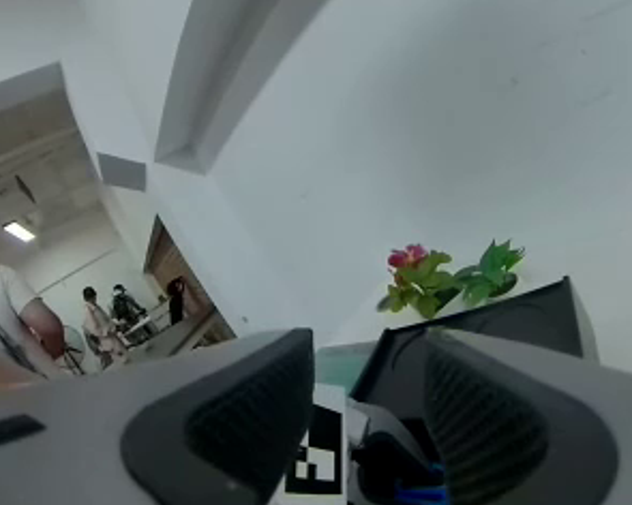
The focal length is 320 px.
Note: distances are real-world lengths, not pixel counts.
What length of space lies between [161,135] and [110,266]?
505.4 cm

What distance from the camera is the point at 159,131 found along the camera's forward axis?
94.1 centimetres

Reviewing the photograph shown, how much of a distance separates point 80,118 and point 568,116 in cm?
159.2

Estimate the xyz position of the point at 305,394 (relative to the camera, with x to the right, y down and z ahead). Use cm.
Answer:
(-0.4, 5.1, 11.7)

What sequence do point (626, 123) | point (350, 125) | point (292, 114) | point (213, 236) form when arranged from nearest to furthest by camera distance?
point (626, 123) → point (350, 125) → point (292, 114) → point (213, 236)

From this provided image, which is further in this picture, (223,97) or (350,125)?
(223,97)

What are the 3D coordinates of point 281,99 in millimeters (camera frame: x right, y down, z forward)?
(-85, -340, 677)

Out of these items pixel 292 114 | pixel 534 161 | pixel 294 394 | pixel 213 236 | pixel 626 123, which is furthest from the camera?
pixel 213 236

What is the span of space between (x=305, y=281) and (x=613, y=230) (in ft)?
2.926

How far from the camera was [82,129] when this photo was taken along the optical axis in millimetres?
1214

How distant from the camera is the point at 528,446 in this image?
0.202 ft

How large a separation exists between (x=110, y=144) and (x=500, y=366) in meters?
1.369

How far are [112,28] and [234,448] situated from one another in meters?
1.283

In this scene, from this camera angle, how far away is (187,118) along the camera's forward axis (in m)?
0.973

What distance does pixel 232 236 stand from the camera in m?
1.243

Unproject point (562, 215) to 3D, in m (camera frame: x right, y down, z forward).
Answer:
(0.357, -0.039, 0.394)

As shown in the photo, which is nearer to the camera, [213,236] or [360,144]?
[360,144]

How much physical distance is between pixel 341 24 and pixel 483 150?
0.320 m

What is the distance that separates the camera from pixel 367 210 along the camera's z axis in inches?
27.22

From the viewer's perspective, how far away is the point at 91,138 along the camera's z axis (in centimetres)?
107.0

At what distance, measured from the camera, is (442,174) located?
19.79 inches

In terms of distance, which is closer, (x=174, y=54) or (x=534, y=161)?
(x=534, y=161)

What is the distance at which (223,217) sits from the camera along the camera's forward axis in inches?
48.68
